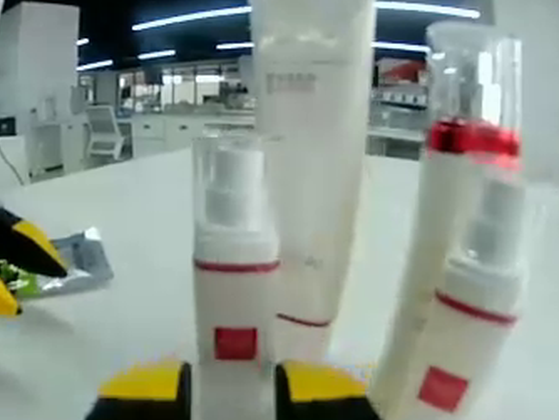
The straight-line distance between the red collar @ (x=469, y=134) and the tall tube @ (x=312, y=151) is 6 cm.
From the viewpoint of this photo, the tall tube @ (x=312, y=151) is 14 cm away.
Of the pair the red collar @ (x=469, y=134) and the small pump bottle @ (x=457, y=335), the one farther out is the red collar.
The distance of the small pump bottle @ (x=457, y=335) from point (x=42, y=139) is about 477 cm.
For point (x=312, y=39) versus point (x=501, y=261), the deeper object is point (x=312, y=39).
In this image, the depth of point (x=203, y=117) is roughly 272 cm.
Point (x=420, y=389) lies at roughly 10 cm from the camera.
